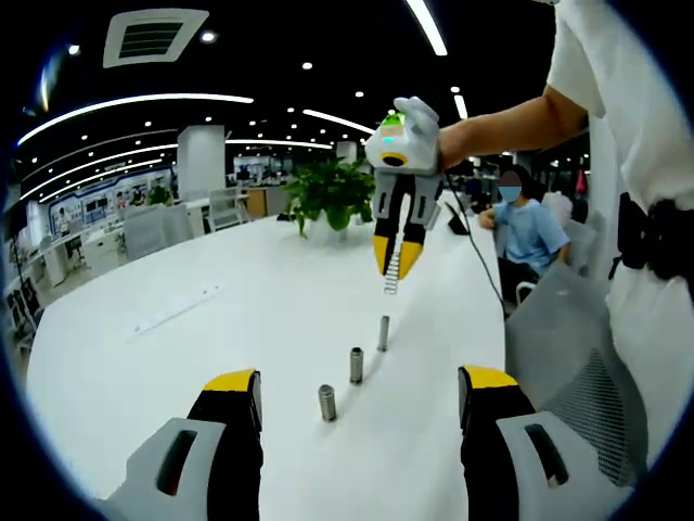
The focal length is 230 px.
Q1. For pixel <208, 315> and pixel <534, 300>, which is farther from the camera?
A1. Pixel <208, 315>

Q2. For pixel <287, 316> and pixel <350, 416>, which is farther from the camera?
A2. Pixel <287, 316>

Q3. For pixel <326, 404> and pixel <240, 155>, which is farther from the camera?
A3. Pixel <240, 155>

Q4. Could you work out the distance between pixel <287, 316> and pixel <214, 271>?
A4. Approx. 32.9 cm

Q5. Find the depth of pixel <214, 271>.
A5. Approx. 56.3 cm

